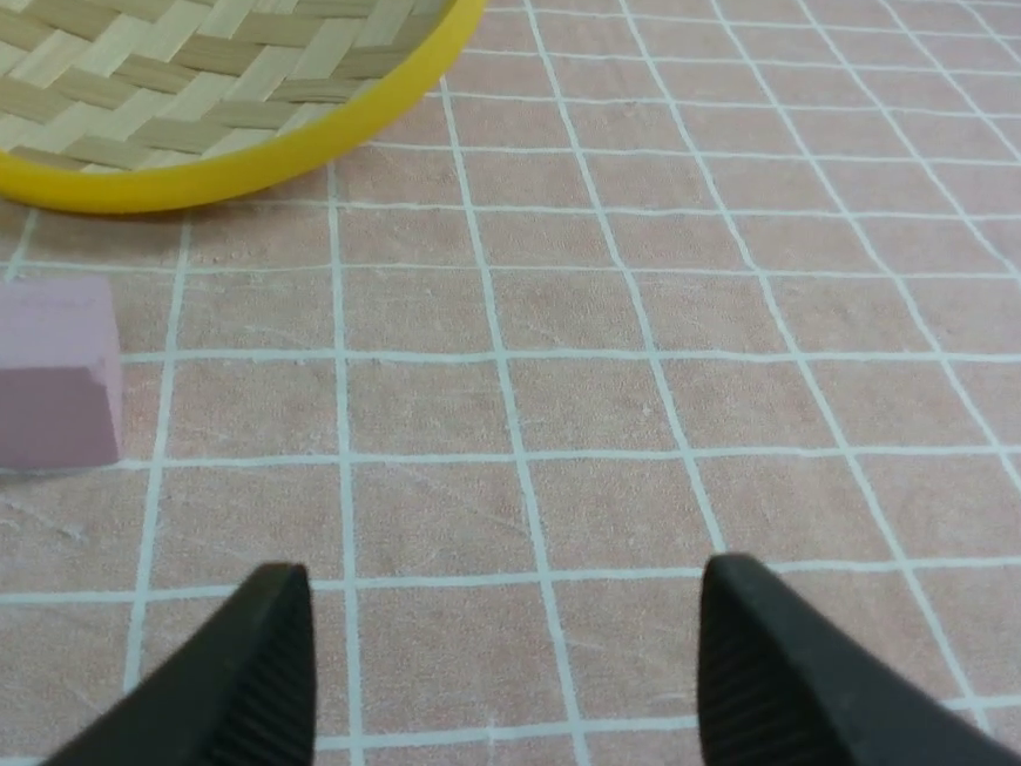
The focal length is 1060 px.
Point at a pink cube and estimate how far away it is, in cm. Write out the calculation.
Position in the image: (40, 336)
Endpoints: (31, 279), (43, 468)
Apparent size = sqrt((43 - 31)**2 + (468 - 279)**2) = 189 px
True size ~ 4.8 cm
Depth = focal length * true size / apparent size = 1060 * 4.8 / 189 = 26.9 cm
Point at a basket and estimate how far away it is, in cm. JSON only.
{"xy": [139, 66], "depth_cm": 39.7}
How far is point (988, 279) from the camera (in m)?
0.377
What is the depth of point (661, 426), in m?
0.306
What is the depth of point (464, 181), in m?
0.389
